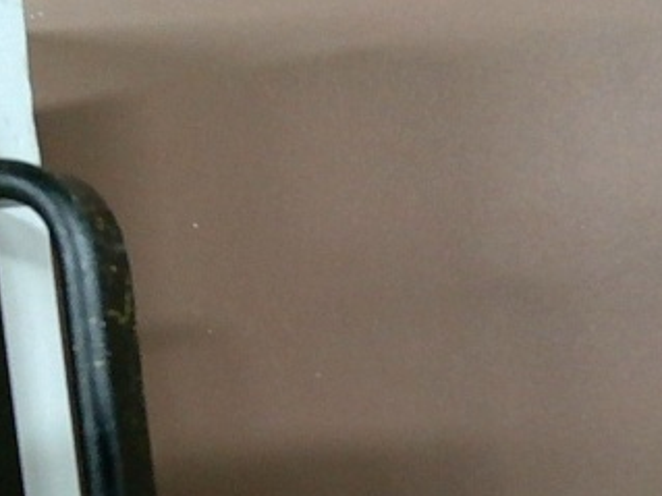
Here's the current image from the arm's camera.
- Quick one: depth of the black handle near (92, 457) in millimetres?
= 137
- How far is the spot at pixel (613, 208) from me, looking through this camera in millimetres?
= 263
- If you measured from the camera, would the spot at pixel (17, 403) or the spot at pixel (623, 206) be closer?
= spot at pixel (17, 403)
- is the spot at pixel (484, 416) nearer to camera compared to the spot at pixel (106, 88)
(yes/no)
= yes
